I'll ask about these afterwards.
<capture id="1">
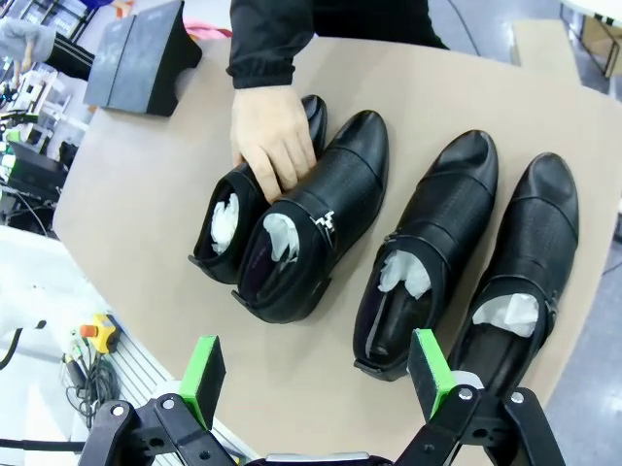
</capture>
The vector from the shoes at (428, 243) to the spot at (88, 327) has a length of eighty-four centimetres.
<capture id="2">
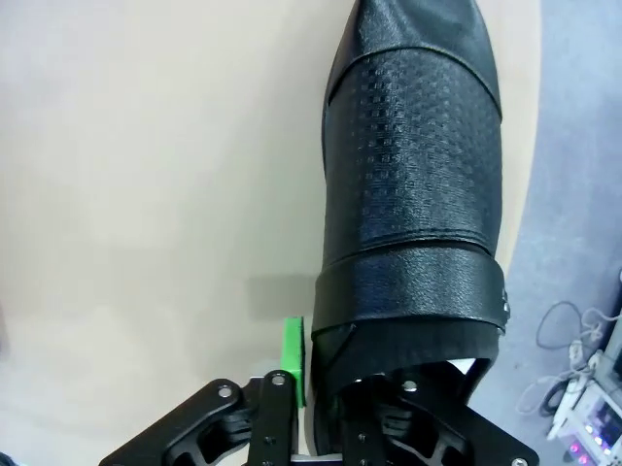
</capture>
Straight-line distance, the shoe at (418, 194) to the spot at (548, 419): two hundred twenty-five centimetres.
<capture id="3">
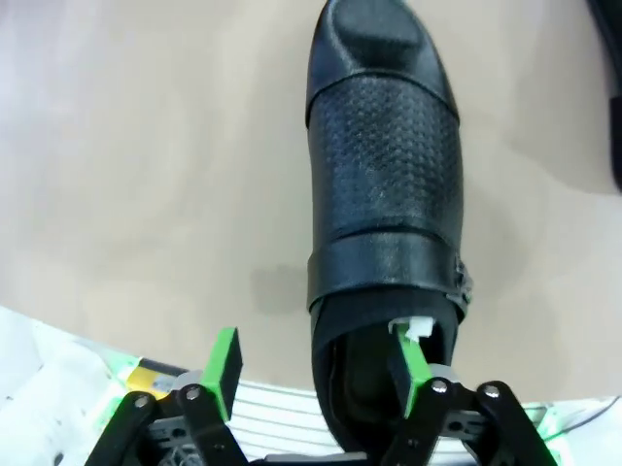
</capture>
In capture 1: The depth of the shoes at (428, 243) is twenty-eight centimetres.
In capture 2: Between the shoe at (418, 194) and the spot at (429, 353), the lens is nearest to the spot at (429, 353).
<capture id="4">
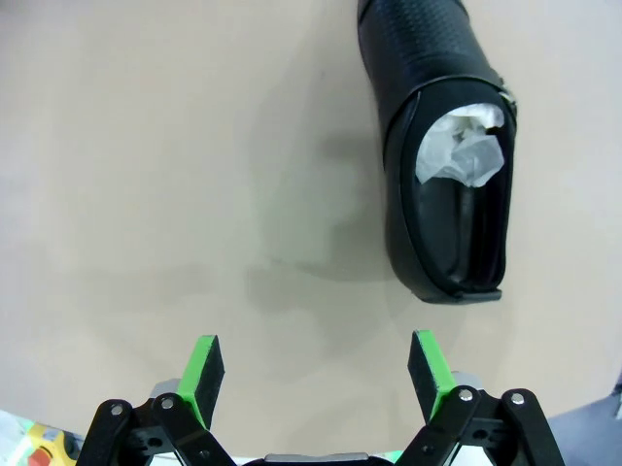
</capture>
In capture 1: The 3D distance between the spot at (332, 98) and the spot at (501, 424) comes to forty-six centimetres.
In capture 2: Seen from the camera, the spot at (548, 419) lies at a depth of one hundred fifty-five centimetres.
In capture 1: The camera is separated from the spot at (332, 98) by forty-seven centimetres.
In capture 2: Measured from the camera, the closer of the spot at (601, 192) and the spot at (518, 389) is the spot at (601, 192).
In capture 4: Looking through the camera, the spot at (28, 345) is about twenty-seven centimetres away.
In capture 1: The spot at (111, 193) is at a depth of seventy-one centimetres.
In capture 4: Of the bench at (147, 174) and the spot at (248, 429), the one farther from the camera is the spot at (248, 429).
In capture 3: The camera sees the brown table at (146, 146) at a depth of twenty-two centimetres.
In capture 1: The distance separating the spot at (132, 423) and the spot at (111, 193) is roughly seventy-six centimetres.
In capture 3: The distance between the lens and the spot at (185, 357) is twenty-seven centimetres.
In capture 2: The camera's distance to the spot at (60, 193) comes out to seventeen centimetres.
